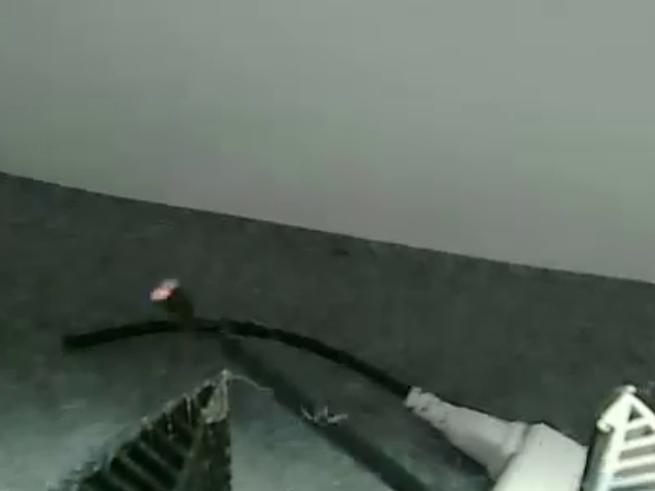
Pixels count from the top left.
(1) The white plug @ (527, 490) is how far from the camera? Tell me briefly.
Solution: Estimated at 24 centimetres.
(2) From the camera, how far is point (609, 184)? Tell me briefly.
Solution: Point (609, 184) sits about 31 centimetres away.
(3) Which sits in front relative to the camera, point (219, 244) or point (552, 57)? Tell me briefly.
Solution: Pretty sure it's point (552, 57).
